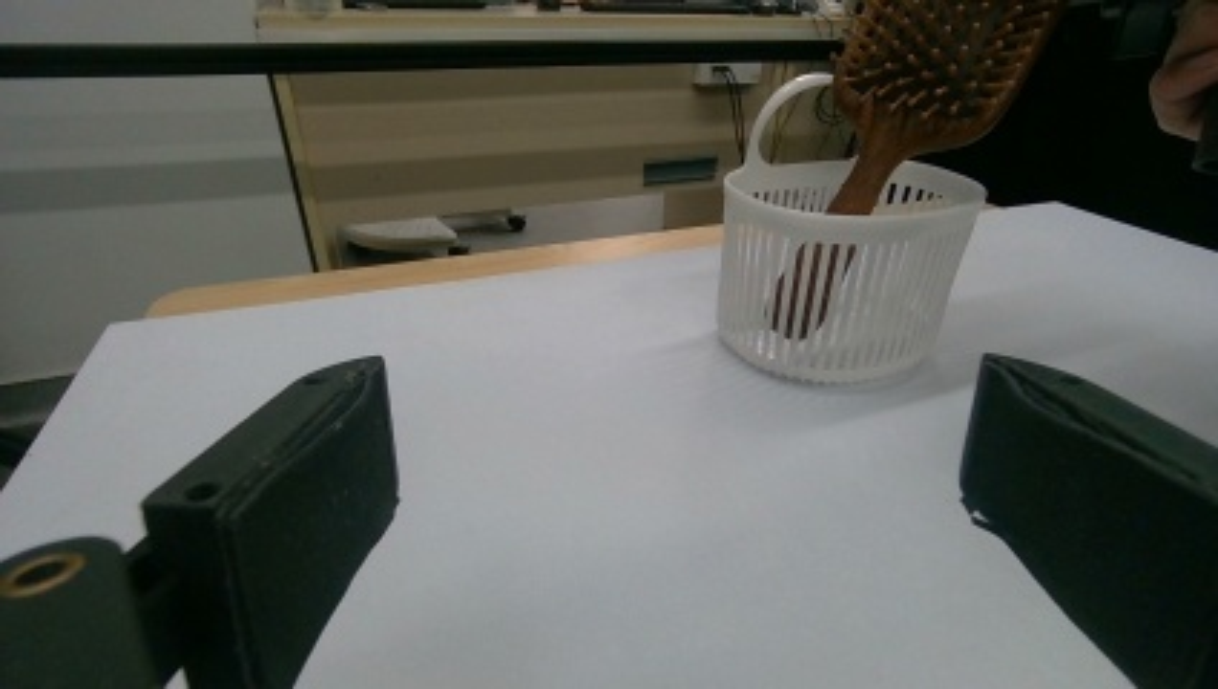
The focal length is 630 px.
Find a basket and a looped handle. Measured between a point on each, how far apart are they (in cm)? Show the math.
Basket: pixel (834, 279), depth ≈ 29.5 cm
Looped handle: pixel (817, 78), depth ≈ 33.7 cm
Difference across the image ≈ 11.4 cm
Depth difference = 33.7 − 29.5 = 4.2 cm
Total distance = √(difference across the image² + depth difference²) = √(11.4² + 4.2²) = 12.1 cm
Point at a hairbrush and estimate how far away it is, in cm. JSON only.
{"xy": [937, 58], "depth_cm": 28.7}
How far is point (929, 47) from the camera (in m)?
0.288
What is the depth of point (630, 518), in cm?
24.3
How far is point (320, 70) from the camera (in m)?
0.943
